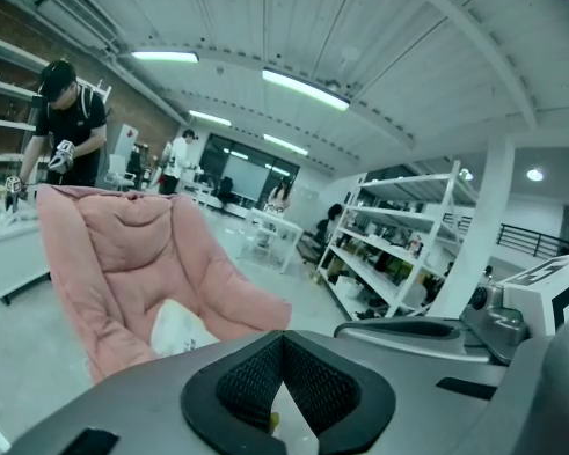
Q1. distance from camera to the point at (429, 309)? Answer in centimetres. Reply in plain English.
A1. The z-distance from the camera to the point at (429, 309) is 133 centimetres.

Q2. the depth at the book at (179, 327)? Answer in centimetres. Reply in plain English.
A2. In camera coordinates, the book at (179, 327) has a depth of 42 centimetres.

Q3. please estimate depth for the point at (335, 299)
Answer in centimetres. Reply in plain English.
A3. From the viewpoint of this photo, the point at (335, 299) is 243 centimetres away.

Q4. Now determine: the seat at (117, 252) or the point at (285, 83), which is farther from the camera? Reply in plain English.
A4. Of the seat at (117, 252) and the point at (285, 83), the one with the larger depth is the point at (285, 83).

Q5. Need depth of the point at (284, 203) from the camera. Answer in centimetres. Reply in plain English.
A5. The camera sees the point at (284, 203) at a depth of 360 centimetres.

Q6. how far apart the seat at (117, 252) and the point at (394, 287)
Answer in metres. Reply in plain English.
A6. Between the seat at (117, 252) and the point at (394, 287), the distance is 2.35 metres.

